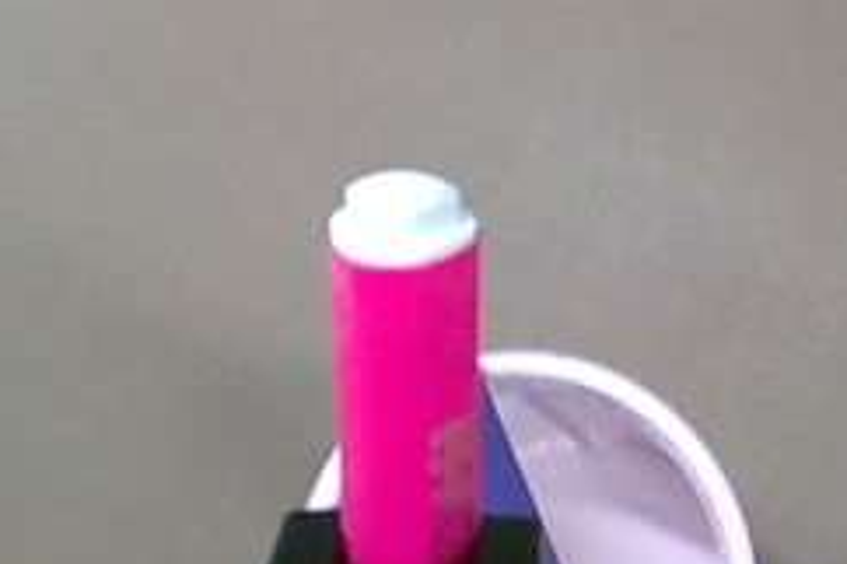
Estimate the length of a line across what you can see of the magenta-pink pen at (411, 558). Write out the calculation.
Physical size ≈ 1.3 cm
Edge pixels: (348, 558), (470, 558)
Size in the image = 470 - 348 = 122 px
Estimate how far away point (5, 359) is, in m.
0.404
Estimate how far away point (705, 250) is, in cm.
37.2
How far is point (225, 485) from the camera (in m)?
0.377
